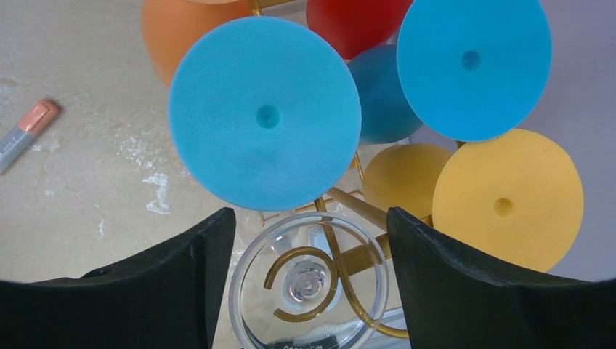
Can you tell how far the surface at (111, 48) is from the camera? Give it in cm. approx. 41.4 cm
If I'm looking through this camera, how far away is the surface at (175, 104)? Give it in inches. approx. 4.4 in
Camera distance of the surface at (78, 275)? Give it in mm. approx. 440 mm
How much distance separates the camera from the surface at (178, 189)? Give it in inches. approx. 17.7 in
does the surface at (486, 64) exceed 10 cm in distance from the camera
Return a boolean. true
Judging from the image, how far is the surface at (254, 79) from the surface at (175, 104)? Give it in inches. approx. 1.2 in
